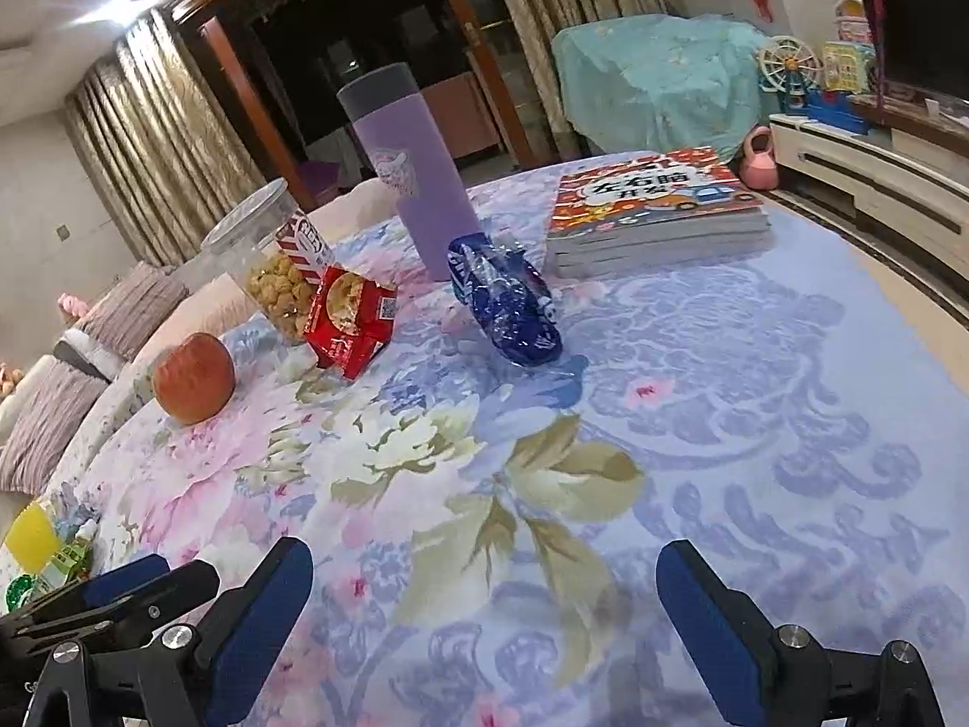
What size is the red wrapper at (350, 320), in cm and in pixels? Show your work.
Real size ≈ 6.7 cm
Opposite edges: (332, 365), (367, 280)
Apparent size = √((367 - 332)² + (365 - 280)²) = 92 px
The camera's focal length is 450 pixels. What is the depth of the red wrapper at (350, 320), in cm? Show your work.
Distance = focal length × real size / apparent size = 450 × 6.7 / 92 = 32.8 cm
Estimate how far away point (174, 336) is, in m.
1.469
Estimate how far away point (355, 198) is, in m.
1.827
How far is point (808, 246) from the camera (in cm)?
23.2
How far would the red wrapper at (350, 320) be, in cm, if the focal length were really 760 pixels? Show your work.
Distance = focal length × real size / apparent size = 760 × 6.7 / 92 = 55.3 cm
